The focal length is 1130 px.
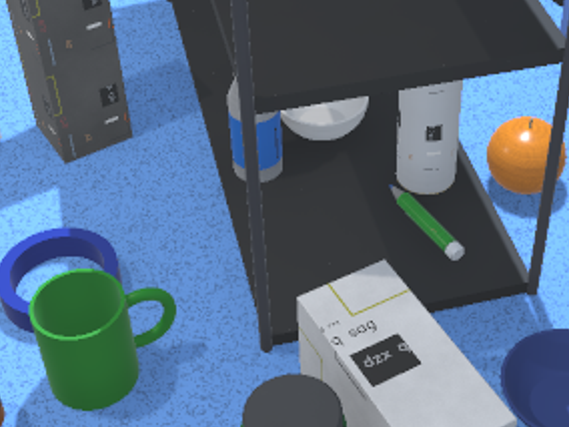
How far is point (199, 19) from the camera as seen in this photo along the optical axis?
1.212m

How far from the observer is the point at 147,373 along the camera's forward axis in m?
0.892

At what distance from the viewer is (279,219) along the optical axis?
0.989 m

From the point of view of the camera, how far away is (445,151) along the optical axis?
96.7 centimetres

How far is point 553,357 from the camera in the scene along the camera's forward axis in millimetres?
869

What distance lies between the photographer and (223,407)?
2.839 feet

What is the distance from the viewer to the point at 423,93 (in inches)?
36.23

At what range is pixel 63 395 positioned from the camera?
0.865 m

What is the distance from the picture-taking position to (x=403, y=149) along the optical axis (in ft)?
3.205
